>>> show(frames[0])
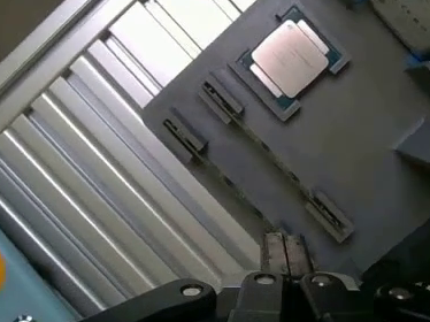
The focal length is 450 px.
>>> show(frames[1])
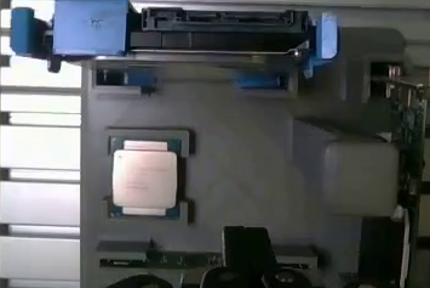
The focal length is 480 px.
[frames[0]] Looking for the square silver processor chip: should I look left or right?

Right.

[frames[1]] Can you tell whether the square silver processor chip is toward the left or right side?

Left.

